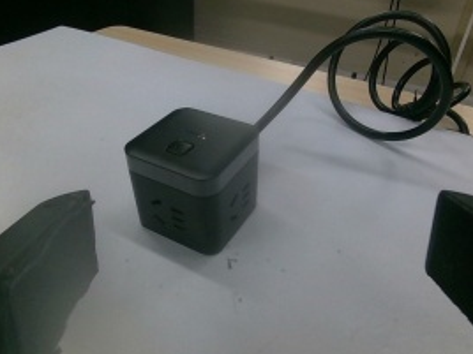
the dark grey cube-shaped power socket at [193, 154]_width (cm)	7.4
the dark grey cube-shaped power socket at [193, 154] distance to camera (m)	0.201
